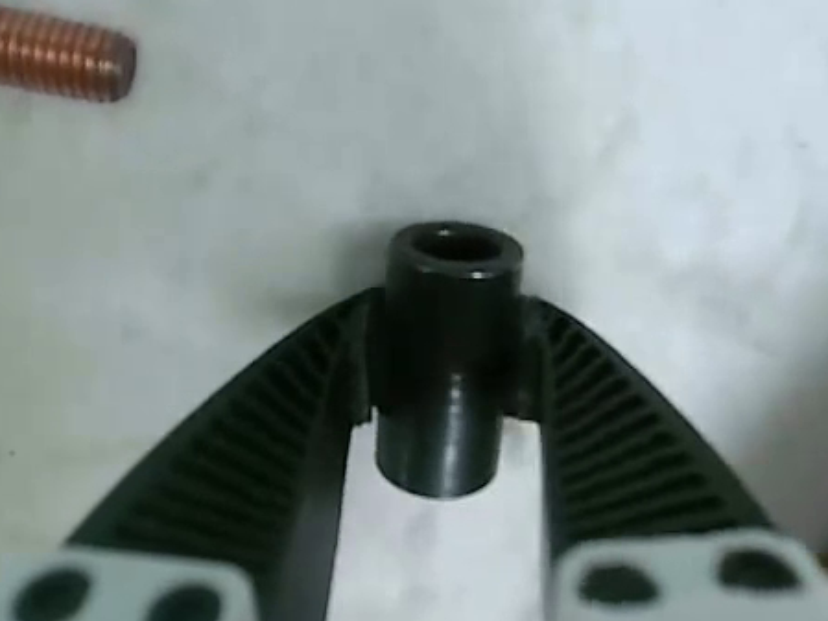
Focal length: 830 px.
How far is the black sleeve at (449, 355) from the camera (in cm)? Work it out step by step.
Real span ≈ 4.2 cm
Edges: (433, 496), (465, 223)
Apparent span = √((465 − 433)² + (496 − 223)²) = 275 px
Distance from the camera = focal length × real span / apparent span = 830 × 4.2 / 275 = 12.7 cm
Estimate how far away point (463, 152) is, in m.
0.121
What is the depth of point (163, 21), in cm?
11.3
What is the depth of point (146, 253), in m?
0.124
